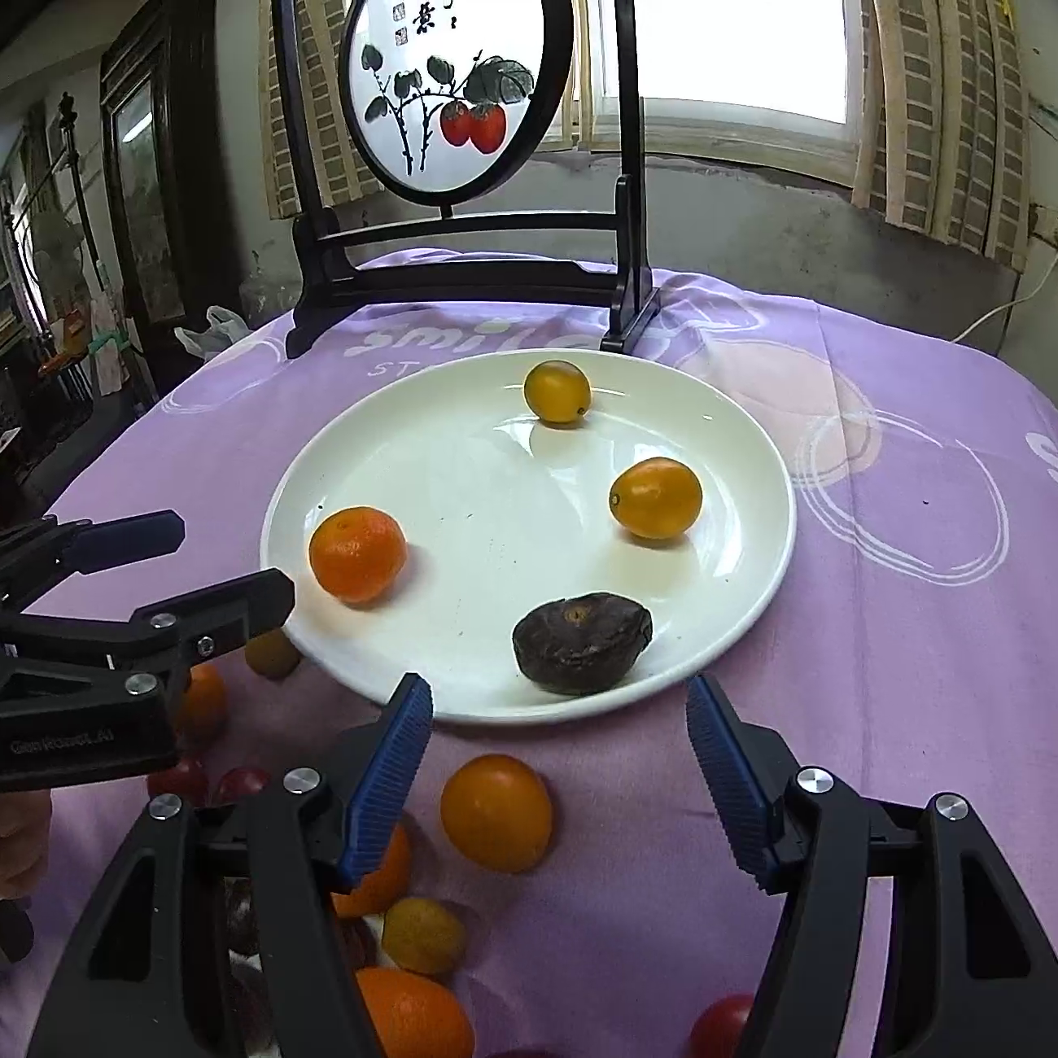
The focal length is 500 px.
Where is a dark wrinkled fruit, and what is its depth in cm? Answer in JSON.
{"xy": [581, 644], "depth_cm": 16.6}
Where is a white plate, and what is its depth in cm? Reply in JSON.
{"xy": [754, 522], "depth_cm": 21.7}
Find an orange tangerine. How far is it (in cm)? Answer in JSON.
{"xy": [357, 554], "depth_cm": 19.2}
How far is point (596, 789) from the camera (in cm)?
16.2
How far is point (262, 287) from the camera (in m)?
1.159
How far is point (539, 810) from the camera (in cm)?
13.8
